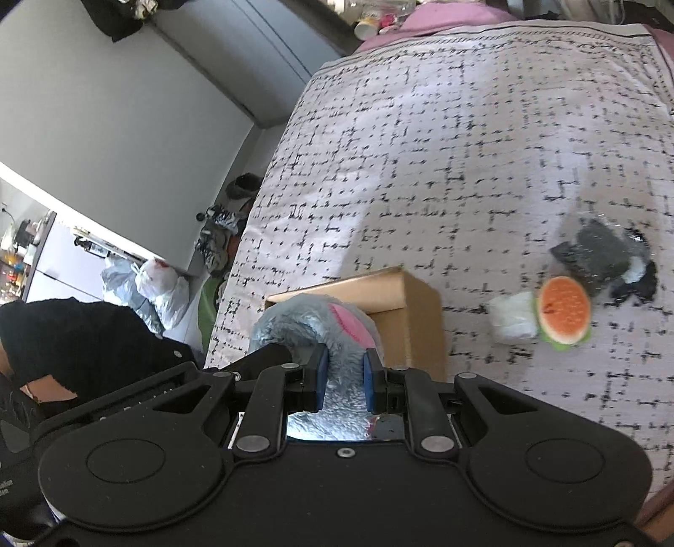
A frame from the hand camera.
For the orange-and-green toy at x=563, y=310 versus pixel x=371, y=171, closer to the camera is the orange-and-green toy at x=563, y=310.
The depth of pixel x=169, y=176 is 119.8cm.
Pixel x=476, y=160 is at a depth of 33.3cm.
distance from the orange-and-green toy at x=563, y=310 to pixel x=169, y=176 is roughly 146.4cm
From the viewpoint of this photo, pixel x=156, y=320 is 130.6cm away.
